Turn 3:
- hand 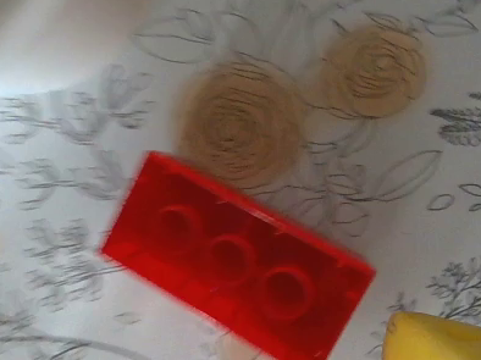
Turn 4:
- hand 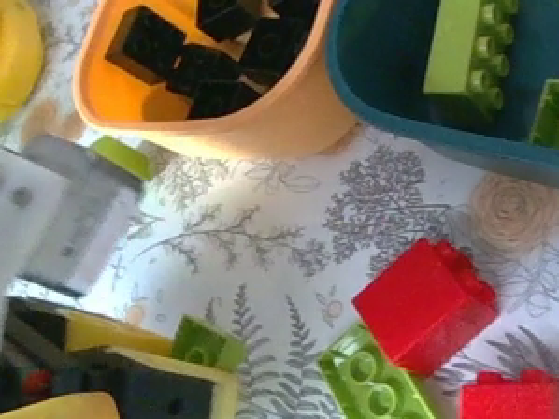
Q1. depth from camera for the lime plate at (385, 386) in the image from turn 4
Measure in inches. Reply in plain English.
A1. Roughly 11.0 inches from the viewpoint.

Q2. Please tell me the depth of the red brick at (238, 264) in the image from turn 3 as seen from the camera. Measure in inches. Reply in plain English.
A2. About 4.8 inches.

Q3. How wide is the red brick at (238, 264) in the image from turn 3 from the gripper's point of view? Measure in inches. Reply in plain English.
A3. Best guess: 1.2 inches.

